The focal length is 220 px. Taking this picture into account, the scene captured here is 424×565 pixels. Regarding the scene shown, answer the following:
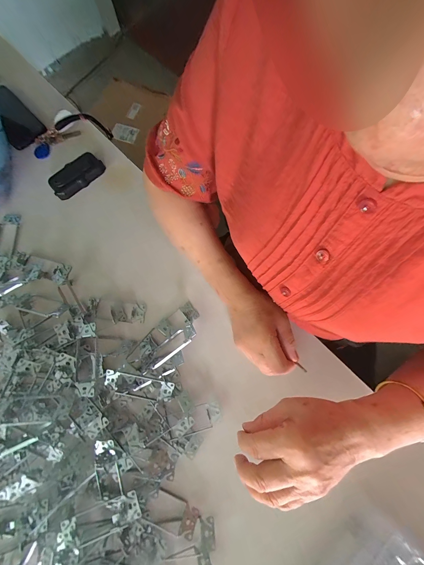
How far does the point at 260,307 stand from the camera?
33.4cm

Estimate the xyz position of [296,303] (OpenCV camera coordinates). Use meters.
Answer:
(0.101, 0.025, 0.266)

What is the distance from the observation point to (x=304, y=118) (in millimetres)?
183

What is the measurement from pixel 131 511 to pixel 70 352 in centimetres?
24.1

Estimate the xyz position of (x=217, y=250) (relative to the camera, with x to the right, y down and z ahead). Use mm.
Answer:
(8, -50, 353)

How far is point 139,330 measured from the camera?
0.390 metres

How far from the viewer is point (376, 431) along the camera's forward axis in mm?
239

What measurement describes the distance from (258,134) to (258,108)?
0.020 metres

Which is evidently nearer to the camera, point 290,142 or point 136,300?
point 290,142

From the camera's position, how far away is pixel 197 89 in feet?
0.728

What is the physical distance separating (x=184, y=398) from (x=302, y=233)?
29.2 cm

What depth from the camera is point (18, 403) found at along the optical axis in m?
0.331

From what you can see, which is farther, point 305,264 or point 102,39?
point 102,39

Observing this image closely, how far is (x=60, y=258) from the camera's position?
1.367 feet

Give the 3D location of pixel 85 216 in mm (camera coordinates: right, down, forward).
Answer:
(-247, -130, 437)

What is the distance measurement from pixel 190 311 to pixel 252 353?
0.130m

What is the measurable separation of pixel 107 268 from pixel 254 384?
336 mm

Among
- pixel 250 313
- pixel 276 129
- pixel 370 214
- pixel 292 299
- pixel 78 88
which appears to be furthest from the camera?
pixel 78 88

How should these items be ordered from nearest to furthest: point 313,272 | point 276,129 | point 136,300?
point 276,129, point 313,272, point 136,300

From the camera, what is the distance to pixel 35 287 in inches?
16.02

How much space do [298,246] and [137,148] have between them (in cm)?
100.7

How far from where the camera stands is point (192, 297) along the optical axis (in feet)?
1.321

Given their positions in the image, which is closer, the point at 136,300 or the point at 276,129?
the point at 276,129
